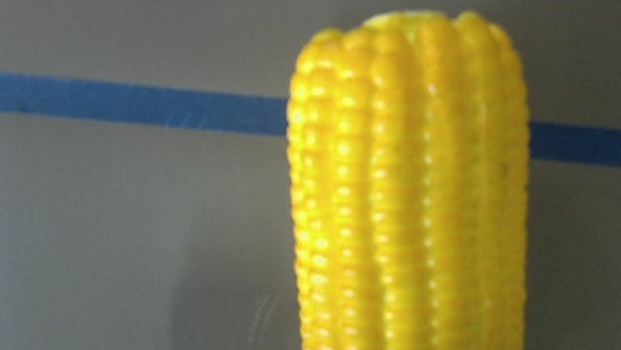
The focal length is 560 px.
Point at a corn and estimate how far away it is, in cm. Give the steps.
Position in the image: (407, 112)
Edges: (296, 259), (524, 259)
Span in pixels = 524 - 296 = 228 px
Physical span: about 4.5 cm
Distance = focal length * physical span / span in pixels = 560 * 4.5 / 228 = 11.1 cm
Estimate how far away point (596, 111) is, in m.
0.15
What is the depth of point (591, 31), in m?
0.14
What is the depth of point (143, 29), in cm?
14.1
